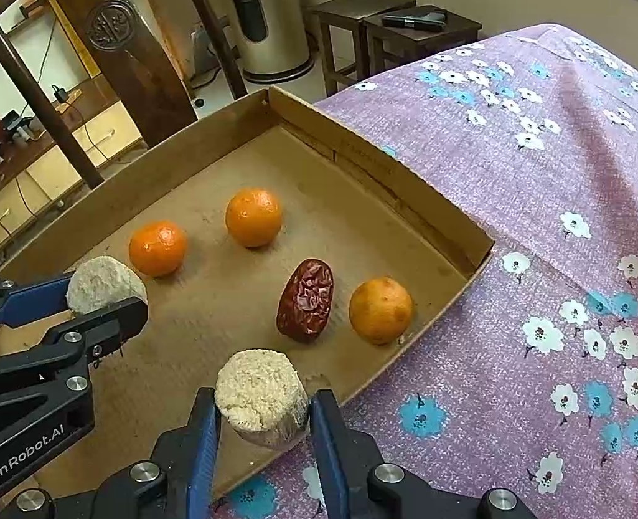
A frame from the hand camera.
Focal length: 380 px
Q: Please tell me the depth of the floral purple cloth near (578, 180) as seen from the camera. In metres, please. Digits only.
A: 0.262
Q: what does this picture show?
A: black and blue robot grippers are reaching into a shallow cardboard box that holds some small round fruits, a wrinkled reddish-brown date-like item and pale cylindrical pieces.
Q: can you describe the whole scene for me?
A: an open cardboard box sits on a table covered with a purple cloth printed with white and blue flowers. inside are orange fruits, a dark wrinkled date-like item and pale crumbly-looking cylinders, with robot grippers at the pale pieces. behind the table you can see part of a wooden chair, some stools and cabinets.
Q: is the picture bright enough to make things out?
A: yes, it's evenly lit and fairly clear
